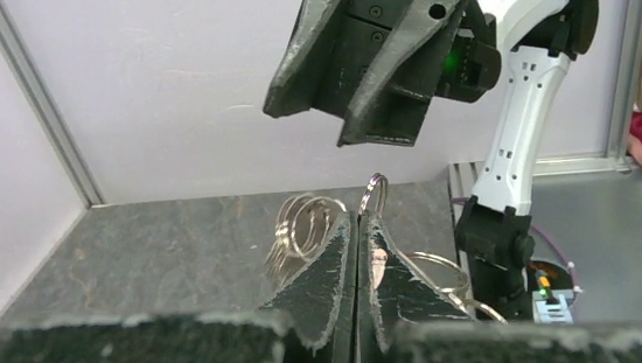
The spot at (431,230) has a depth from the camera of 802 mm.
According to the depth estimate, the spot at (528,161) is 561 mm from the camera.
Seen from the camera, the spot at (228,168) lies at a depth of 1000 mm.
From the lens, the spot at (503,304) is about 638 mm away.
